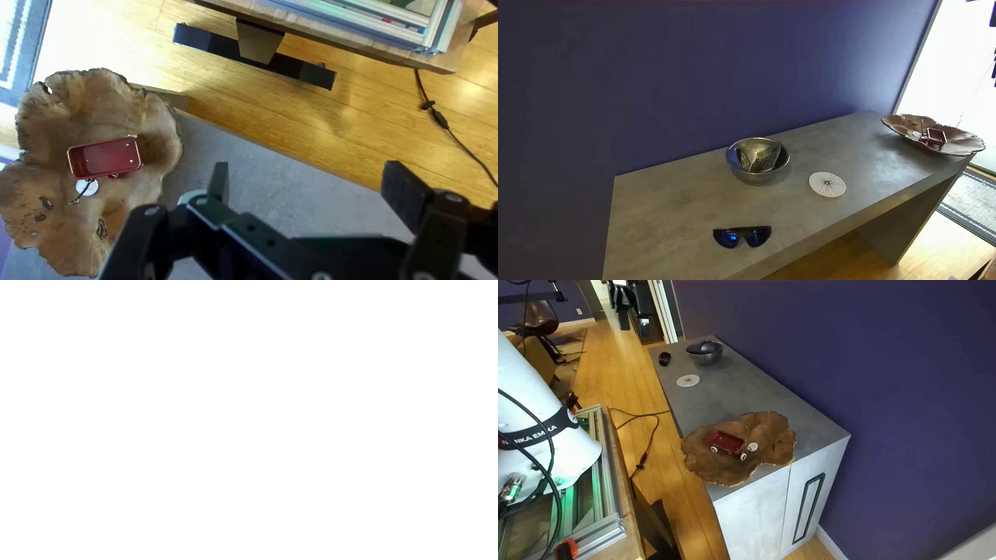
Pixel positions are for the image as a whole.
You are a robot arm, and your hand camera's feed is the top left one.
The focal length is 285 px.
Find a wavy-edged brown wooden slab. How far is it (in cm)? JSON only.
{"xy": [132, 190], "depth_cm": 40.6}
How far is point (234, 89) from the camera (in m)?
1.176
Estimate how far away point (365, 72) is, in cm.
117.7
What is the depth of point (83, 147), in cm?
37.4
